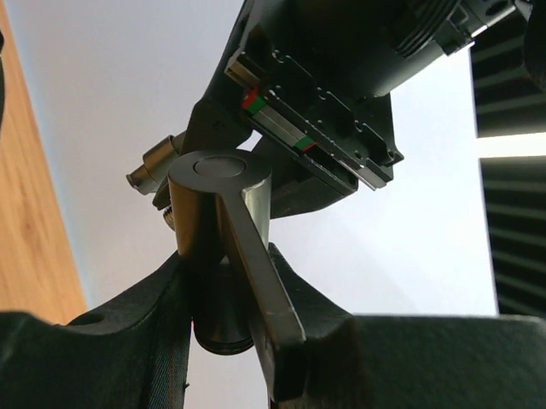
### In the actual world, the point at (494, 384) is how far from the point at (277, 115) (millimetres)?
My estimate is 105 millimetres.

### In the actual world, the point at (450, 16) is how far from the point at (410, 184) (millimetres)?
My estimate is 791 millimetres.

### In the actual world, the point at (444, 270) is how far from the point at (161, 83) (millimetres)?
My estimate is 769 millimetres.

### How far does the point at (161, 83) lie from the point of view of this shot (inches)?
27.3 inches or so.

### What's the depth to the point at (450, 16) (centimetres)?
Roughly 11.2 centimetres.

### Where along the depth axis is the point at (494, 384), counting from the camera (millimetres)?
Maybe 32 millimetres.

